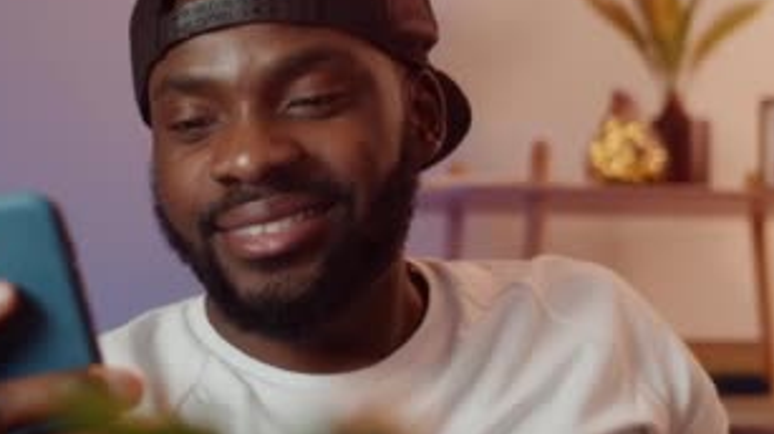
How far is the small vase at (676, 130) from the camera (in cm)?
351.2
